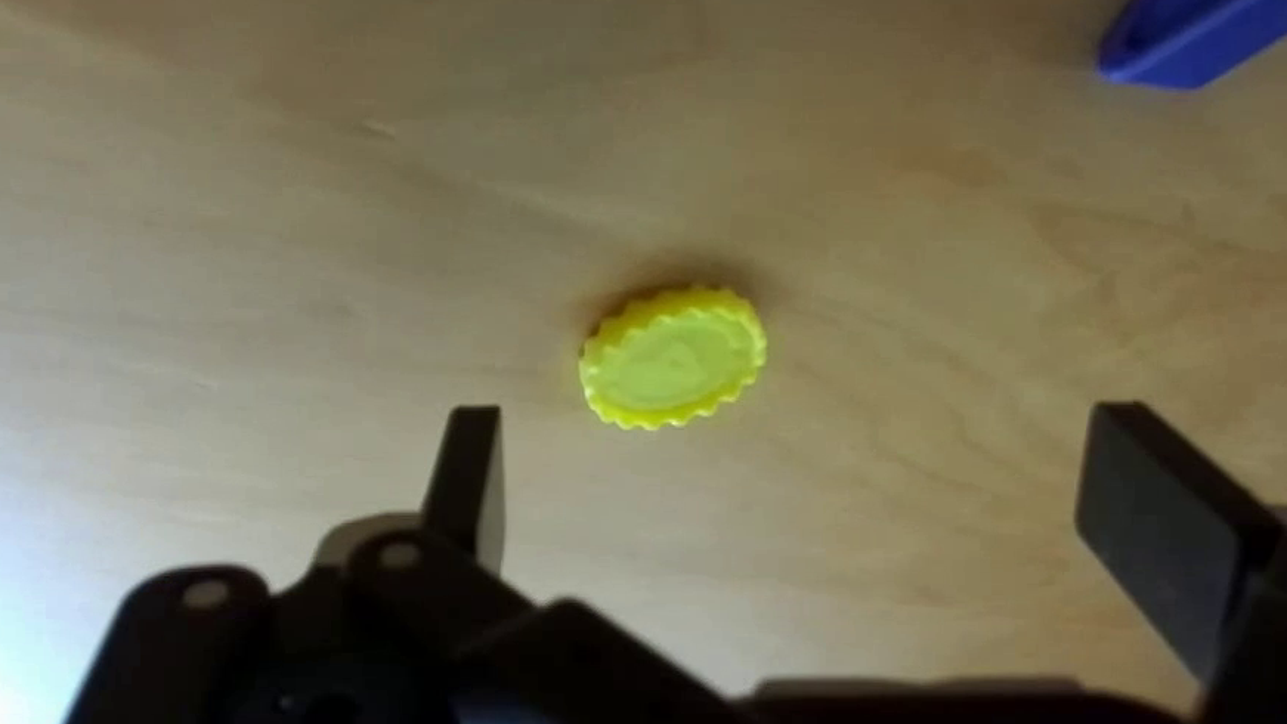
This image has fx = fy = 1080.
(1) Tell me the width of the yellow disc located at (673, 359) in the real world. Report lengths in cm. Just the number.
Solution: 3.2
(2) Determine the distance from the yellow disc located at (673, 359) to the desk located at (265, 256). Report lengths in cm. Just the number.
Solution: 6.7
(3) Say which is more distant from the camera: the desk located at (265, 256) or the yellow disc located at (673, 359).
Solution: yellow disc
